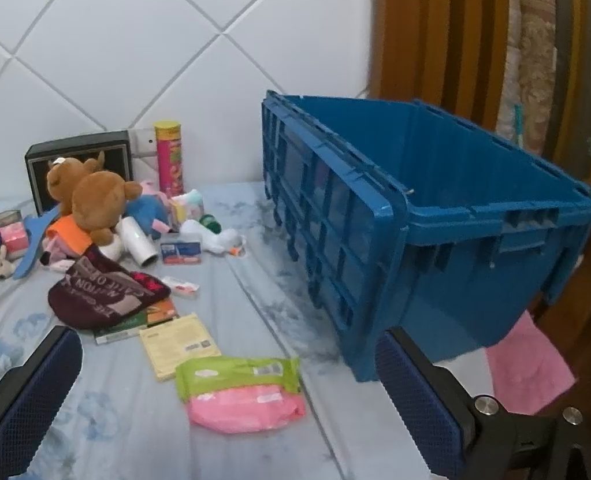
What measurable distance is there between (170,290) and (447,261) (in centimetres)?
43.4

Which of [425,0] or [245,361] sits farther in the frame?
[425,0]

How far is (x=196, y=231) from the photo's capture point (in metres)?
0.703

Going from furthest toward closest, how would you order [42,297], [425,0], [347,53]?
[347,53], [425,0], [42,297]

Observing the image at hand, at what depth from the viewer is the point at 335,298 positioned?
0.434 m

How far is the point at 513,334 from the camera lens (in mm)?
589

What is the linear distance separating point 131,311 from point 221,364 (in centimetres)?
17.5

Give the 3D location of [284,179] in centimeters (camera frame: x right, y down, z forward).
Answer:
(-1.8, -10.3, 60.1)

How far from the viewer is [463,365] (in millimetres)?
527

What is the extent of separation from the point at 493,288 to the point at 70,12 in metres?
1.094

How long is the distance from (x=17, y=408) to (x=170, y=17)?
3.191 ft

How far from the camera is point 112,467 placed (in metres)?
0.325

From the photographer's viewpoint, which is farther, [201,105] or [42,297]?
[201,105]

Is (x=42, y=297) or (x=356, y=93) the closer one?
(x=42, y=297)

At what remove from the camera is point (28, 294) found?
20.94 inches

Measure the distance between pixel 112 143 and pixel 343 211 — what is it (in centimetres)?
66.1

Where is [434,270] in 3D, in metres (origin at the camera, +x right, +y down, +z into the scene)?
(0.149, 0.032, 0.361)

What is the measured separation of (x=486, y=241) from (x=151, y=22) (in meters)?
0.899

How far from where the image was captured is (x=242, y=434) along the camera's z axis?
0.403 meters

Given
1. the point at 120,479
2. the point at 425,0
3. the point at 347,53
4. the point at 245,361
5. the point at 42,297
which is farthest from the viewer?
the point at 347,53

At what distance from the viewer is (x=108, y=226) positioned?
61.9 centimetres

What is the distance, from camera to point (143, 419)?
0.393 meters

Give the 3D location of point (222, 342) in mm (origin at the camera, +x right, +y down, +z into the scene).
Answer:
(-110, 160, 532)
